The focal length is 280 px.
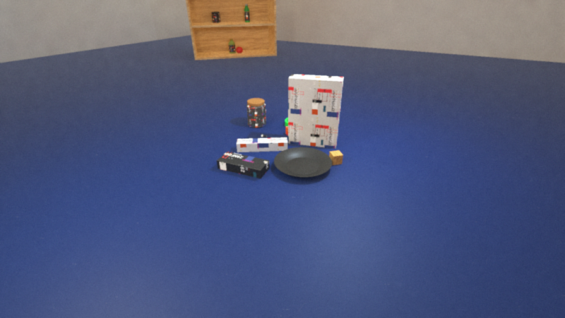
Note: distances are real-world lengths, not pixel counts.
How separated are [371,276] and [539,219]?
545 millimetres

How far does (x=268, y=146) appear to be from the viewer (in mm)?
1108

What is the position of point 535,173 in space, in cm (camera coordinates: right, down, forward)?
(88.3, 4.9, 97.3)

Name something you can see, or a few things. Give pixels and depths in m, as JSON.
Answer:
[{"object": "box", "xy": [262, 144], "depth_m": 1.104}, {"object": "block", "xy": [336, 157], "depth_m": 1.014}]

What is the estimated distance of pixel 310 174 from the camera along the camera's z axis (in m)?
0.963

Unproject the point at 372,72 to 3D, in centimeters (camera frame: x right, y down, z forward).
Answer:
(72.8, -69.7, 224.5)

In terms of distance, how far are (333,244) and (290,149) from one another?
468 mm

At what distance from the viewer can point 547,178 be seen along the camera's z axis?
37.13 inches

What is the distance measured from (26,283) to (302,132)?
91.3 centimetres

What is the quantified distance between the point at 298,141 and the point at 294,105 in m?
0.158

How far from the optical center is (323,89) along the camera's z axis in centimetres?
103.0

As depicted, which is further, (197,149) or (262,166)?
(197,149)

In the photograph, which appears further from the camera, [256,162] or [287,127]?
[287,127]

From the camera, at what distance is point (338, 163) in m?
1.029

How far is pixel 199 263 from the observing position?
2.149ft

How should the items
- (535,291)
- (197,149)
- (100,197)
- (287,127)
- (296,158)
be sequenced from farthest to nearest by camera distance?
(287,127) > (197,149) > (296,158) > (100,197) > (535,291)

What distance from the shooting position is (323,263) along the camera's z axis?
2.141 ft

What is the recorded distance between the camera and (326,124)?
109.5cm
